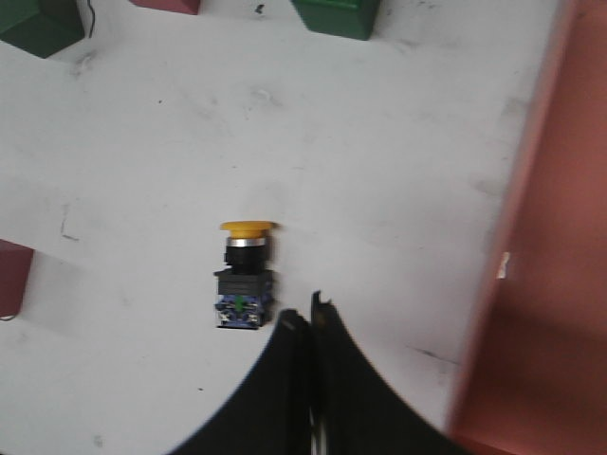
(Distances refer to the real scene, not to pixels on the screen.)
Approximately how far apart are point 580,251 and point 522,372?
86 millimetres

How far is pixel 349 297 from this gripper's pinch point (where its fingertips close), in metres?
0.226

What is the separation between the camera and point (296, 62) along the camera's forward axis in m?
0.351

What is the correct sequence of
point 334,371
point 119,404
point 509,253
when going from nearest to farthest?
1. point 334,371
2. point 509,253
3. point 119,404

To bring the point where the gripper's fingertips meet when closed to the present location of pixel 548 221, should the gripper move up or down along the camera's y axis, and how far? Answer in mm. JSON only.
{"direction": "up", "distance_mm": 29}

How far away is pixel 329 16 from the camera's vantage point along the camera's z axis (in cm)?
31.6

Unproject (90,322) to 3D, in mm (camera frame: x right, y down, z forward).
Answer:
(-176, 89, 395)

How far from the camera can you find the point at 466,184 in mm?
316

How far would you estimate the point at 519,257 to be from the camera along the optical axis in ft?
1.004

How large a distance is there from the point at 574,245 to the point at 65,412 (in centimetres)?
41.4

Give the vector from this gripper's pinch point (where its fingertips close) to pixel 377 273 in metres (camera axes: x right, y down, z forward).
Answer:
(0.052, 0.009, 0.216)

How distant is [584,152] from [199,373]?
0.315 meters

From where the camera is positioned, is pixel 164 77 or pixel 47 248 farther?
pixel 47 248

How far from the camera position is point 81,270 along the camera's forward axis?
39.8 centimetres

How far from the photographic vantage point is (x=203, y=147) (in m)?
0.371

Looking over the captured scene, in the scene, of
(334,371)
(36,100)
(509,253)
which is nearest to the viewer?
(334,371)

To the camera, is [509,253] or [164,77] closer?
[509,253]

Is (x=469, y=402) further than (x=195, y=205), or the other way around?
(x=195, y=205)

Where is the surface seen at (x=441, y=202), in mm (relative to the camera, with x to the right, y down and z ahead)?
(96, -10, 320)

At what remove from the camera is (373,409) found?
7.1cm

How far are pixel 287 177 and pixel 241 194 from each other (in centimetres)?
4.0

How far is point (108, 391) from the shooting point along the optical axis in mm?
390

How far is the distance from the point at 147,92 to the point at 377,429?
37.0 centimetres

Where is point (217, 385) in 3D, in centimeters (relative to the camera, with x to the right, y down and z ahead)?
(-6.5, 13.2, 36.6)

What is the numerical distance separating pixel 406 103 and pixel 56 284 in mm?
324

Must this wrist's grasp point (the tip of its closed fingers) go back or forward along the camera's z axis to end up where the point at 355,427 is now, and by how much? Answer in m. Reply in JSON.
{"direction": "back", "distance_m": 0.049}

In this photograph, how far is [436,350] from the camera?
32.0cm
